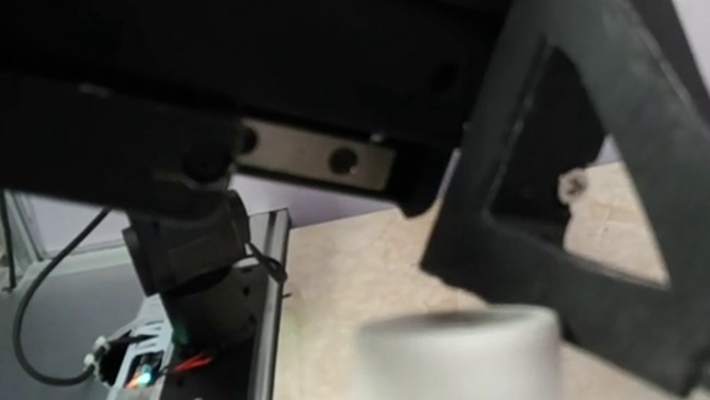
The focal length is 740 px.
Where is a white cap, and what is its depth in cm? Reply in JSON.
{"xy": [453, 380], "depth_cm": 7.5}
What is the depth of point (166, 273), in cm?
48.7
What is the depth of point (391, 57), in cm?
12.4
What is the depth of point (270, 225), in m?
0.742
